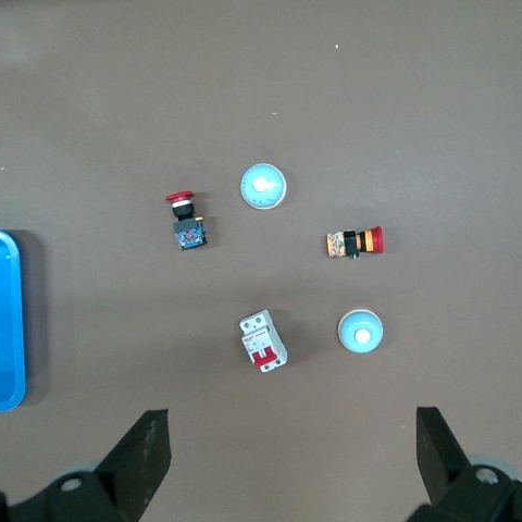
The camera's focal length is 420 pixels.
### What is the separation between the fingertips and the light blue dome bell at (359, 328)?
0.430 meters

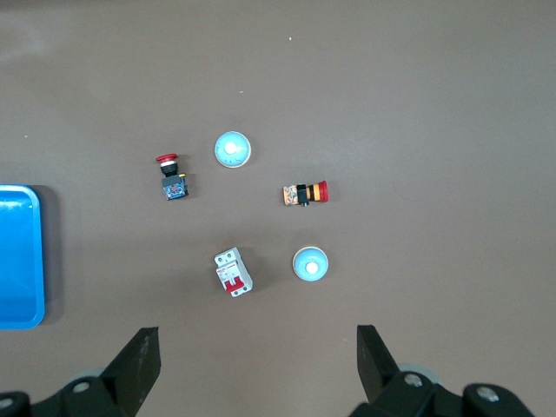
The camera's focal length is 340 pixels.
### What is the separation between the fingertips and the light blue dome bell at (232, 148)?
0.448 meters

